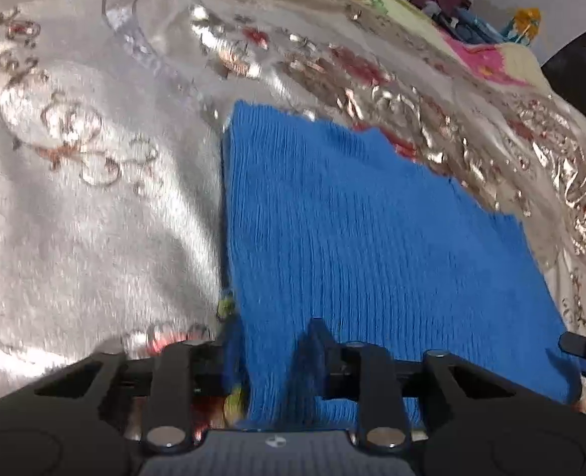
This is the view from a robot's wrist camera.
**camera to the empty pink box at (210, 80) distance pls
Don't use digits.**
no empty pink box in view

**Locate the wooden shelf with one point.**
wooden shelf not found

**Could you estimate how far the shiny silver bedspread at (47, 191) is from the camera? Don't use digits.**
fifteen centimetres

